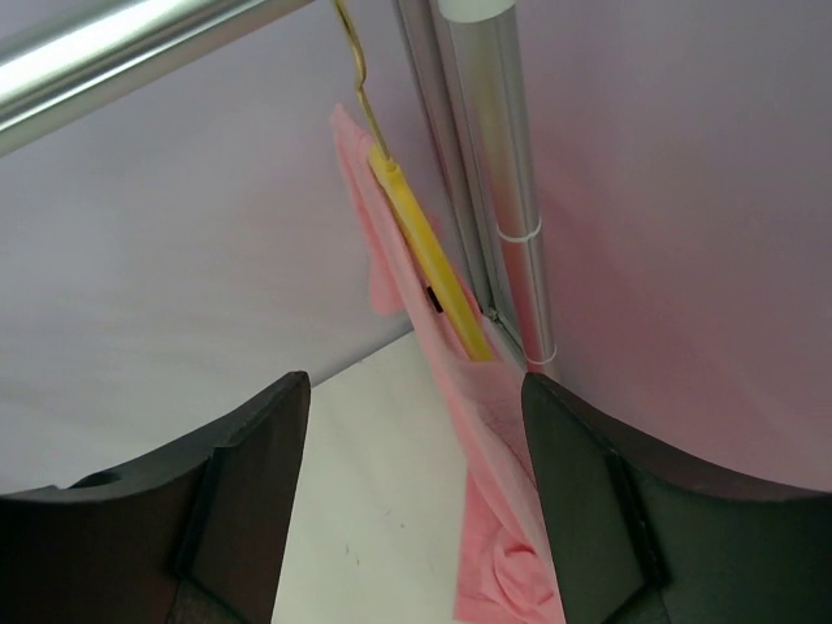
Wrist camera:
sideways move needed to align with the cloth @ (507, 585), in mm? 85 millimeters right to line up with the cloth @ (507, 585).
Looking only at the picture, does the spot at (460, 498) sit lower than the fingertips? Yes.
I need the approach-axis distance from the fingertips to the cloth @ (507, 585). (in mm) 35 millimeters.
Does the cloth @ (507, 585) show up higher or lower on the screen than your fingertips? The cloth @ (507, 585) is lower in the picture.
